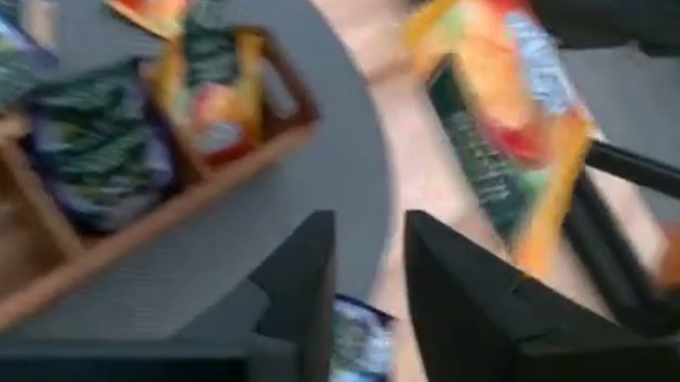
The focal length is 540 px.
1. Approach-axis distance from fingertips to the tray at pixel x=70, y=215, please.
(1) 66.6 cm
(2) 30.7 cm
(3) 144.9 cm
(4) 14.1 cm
4
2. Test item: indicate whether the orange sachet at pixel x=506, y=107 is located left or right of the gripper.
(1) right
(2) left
1
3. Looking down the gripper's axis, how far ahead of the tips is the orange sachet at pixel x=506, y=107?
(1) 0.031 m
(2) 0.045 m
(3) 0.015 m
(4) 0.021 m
2
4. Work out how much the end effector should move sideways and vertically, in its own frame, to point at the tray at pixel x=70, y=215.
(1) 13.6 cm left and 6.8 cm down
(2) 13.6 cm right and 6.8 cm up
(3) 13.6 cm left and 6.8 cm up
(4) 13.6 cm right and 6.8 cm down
1
